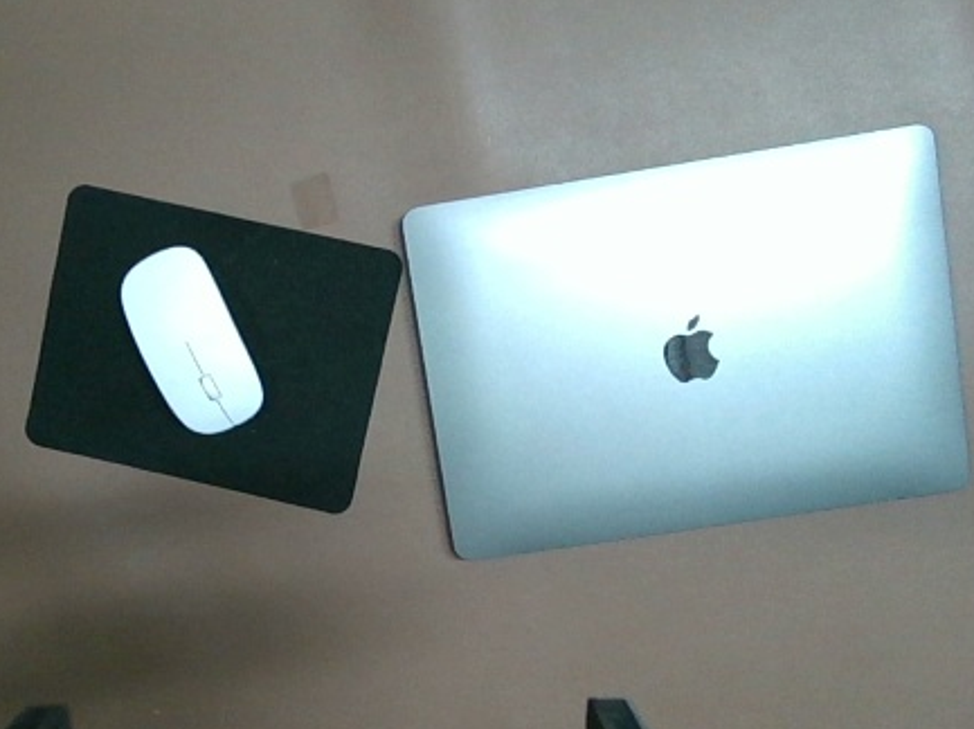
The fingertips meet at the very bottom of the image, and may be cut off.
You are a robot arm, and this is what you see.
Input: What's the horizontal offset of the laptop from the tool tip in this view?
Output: 18.7 cm to the right
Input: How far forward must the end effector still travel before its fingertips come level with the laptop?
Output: 34.5 cm
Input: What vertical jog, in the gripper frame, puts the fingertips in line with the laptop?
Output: 6.2 cm up
